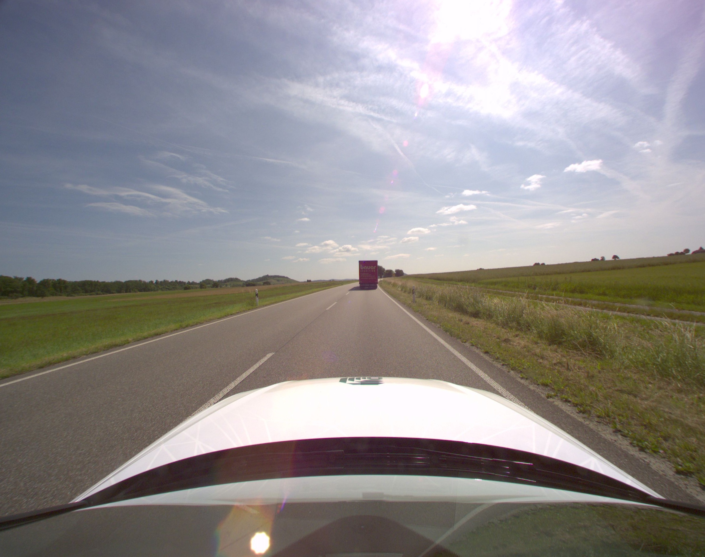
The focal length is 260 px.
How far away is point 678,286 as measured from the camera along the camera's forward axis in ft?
35.8

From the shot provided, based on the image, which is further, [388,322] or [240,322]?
[240,322]

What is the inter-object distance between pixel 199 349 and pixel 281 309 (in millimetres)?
8182

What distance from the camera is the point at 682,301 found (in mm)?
10119

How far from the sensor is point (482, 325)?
8007mm

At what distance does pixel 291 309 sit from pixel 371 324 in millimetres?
6313

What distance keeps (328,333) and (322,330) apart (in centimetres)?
57

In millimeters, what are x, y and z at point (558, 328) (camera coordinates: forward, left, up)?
(5864, -4479, -1133)

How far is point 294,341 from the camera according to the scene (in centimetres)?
644

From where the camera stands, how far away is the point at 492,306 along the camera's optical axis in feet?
30.6

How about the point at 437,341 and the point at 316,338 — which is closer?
the point at 437,341

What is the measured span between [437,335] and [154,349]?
6.91m

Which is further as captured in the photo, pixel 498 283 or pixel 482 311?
pixel 498 283

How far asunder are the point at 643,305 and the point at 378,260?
26679 millimetres

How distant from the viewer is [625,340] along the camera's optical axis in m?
5.39

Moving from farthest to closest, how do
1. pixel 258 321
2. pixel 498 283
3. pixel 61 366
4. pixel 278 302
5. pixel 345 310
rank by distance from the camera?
pixel 498 283, pixel 278 302, pixel 345 310, pixel 258 321, pixel 61 366

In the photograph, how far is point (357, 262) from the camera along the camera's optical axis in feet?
115

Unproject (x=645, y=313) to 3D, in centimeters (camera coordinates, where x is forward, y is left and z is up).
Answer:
(914, -999, -124)

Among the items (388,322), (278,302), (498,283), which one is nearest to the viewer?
(388,322)

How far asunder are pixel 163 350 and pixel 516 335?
8.44 m

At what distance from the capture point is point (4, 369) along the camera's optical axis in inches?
224

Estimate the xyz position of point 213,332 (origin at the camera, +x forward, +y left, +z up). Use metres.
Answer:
(7.90, 4.32, -1.65)

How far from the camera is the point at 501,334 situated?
652 cm
